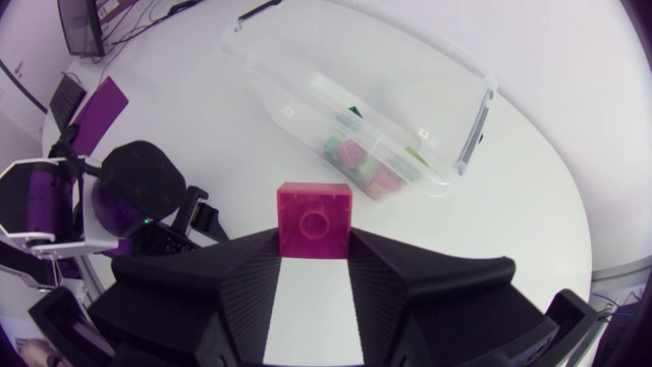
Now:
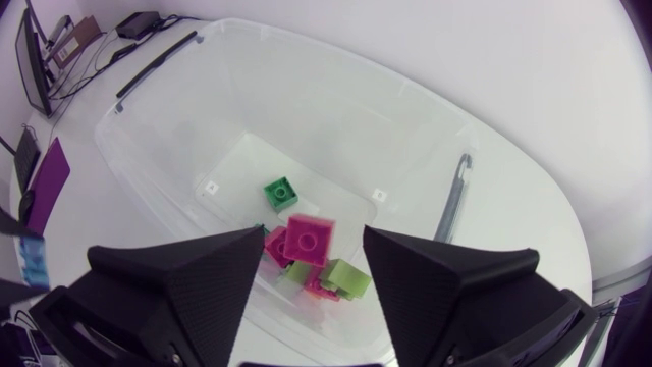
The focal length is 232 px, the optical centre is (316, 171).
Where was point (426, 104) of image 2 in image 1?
[464, 59]
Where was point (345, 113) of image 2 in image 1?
[409, 61]
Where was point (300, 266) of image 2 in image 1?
[371, 163]
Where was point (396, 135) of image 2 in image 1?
[444, 78]
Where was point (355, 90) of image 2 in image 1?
[418, 45]
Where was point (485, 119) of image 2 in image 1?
[508, 97]
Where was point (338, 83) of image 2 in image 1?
[408, 39]
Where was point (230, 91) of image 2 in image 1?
[316, 37]
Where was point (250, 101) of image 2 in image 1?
[330, 47]
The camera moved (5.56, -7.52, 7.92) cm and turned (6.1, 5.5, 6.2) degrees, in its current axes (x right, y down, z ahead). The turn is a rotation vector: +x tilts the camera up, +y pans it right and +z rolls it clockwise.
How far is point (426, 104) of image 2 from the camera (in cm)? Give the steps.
Match in image 1: (464, 59)
Lens distortion: too large to triangulate
Depth ≈ 16.1 cm
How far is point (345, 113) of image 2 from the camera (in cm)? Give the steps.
Match in image 1: (409, 61)
Lens distortion: too large to triangulate
Depth ≈ 21.5 cm
